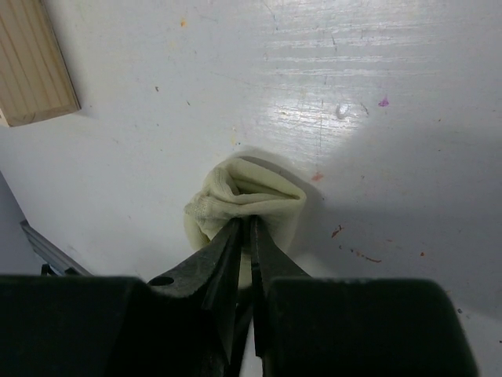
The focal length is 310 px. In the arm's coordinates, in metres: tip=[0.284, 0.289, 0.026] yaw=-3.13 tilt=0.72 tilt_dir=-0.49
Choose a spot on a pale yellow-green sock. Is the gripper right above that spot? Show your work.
Pale yellow-green sock: at (259, 192)
Spot straight below the gripper: (267, 208)
Error right in the picture ≈ 0.000 m
Error up in the picture ≈ 0.013 m
Picture right, in the arm's axes = (cos(yaw), sin(yaw)) = (cos(-3.13), sin(-3.13)) = (-1.000, -0.012)
Picture up, in the arm's axes = (-sin(yaw), cos(yaw)) = (0.012, -1.000)
Move = error right × picture right + error up × picture up = 0.000 × (-1.000, -0.012) + 0.013 × (0.012, -1.000) = (0.000, -0.013) m
New position = tip + move = (0.284, 0.289) + (0.000, -0.013) = (0.284, 0.276) m
Length of the move = √(0.000² + (-0.013)²) = 0.013 m
Lined up (within 0.02 m)? 0.013 < 0.02, so yes
